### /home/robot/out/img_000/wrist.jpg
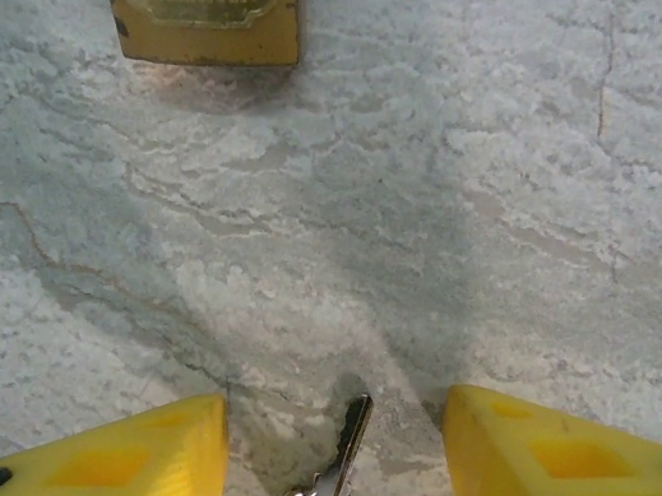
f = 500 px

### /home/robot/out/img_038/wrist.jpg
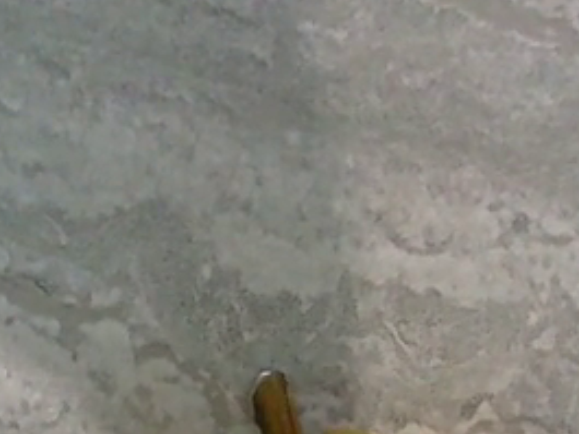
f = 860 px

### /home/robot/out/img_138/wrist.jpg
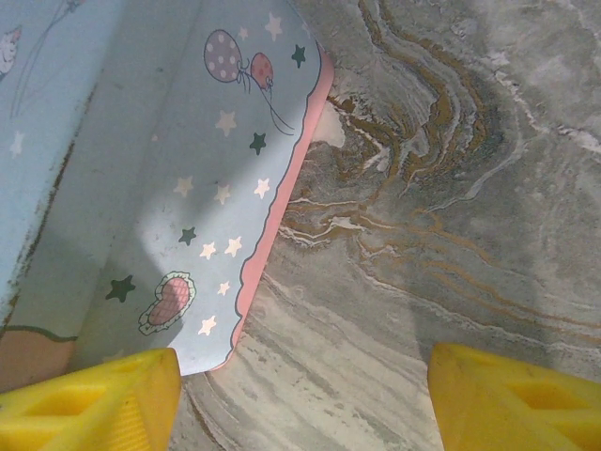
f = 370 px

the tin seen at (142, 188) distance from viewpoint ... 8.0 centimeters
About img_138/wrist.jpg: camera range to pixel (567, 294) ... 8.5 centimeters
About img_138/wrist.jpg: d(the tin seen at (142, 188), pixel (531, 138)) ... 9.7 centimeters
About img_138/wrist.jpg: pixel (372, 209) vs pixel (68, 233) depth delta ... 4.4 centimeters
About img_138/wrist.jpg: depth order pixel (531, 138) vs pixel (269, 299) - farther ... Pixel (269, 299)
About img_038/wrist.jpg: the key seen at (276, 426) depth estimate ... 9.5 centimeters
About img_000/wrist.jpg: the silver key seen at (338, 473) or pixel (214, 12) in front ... Pixel (214, 12)
